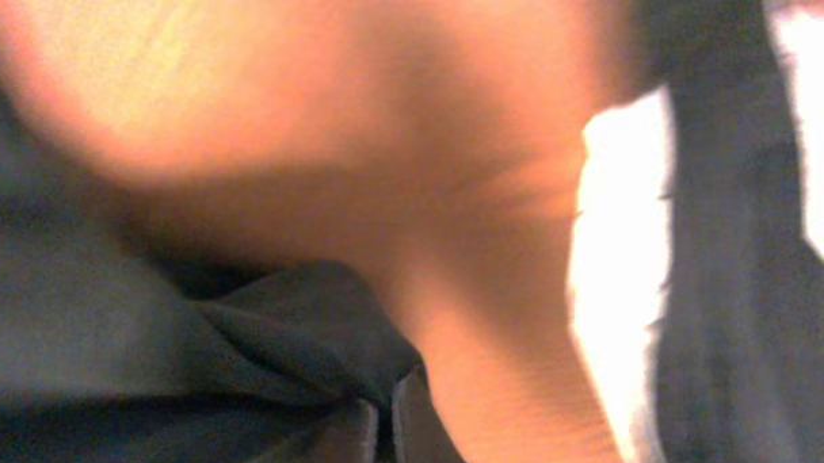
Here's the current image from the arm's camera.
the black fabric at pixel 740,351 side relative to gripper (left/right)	right
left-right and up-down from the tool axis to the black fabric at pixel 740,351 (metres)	0.22 right and 0.11 down
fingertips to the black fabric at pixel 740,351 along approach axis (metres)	0.15
